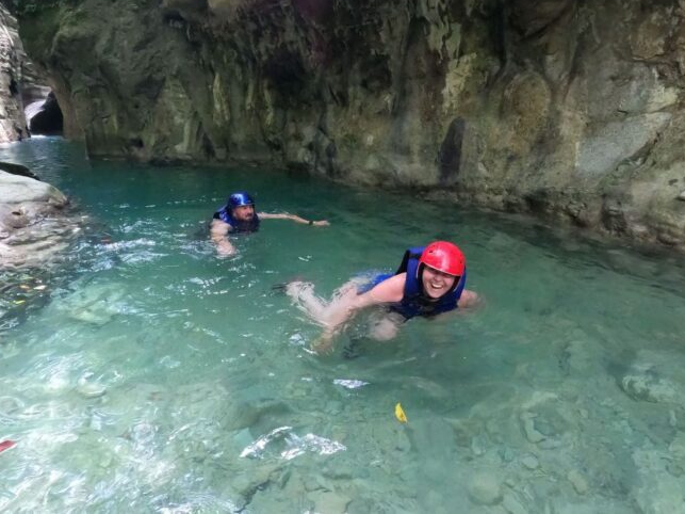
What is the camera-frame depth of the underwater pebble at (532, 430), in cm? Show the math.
Edges: (523, 413), (539, 442)
Actual span across the view ≈ 20.3 cm
Span in the image = √((539 - 523)² + (442 - 413)²) = 33 px
Focal length ≈ 490 px
Distance = focal length × actual span / span in the image = 490 × 20.3 / 33 = 301.4 cm
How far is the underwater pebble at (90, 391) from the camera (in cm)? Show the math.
Edges: (76, 391), (106, 391)
Actual span across the view ≈ 21.2 cm
Span in the image = 106 - 76 = 30 px
Distance = focal length × actual span / span in the image = 490 × 21.2 / 30 = 346.3 cm
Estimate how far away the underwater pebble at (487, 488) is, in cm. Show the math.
Edges: (468, 489), (501, 489)
Actual span across the view ≈ 17.8 cm
Span in the image = 501 - 468 = 33 px
Distance = focal length × actual span / span in the image = 490 × 17.8 / 33 = 264.3 cm
